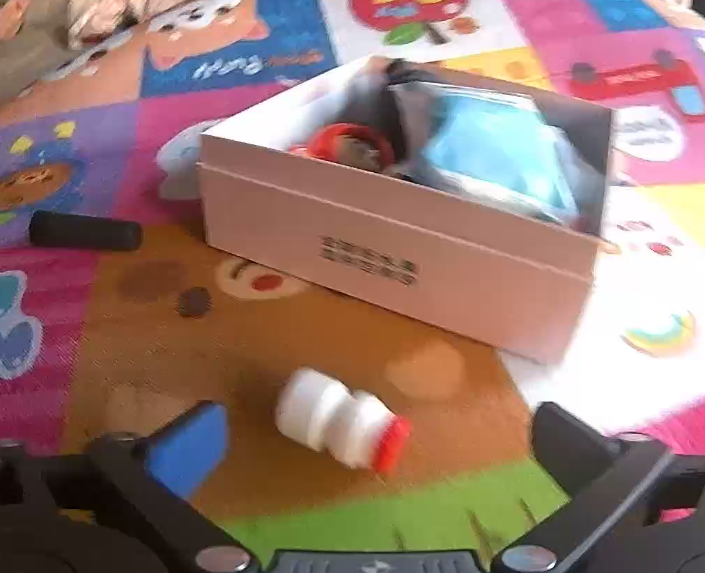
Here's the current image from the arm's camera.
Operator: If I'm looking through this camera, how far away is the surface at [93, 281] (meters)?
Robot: 0.259 m
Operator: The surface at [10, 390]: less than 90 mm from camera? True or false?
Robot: False
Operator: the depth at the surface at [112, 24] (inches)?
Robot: 41.5 in
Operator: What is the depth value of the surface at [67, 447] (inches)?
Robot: 7.0 in
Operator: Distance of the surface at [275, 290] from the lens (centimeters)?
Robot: 25.5 cm
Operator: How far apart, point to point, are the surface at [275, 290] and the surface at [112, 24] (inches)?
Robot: 45.7 in
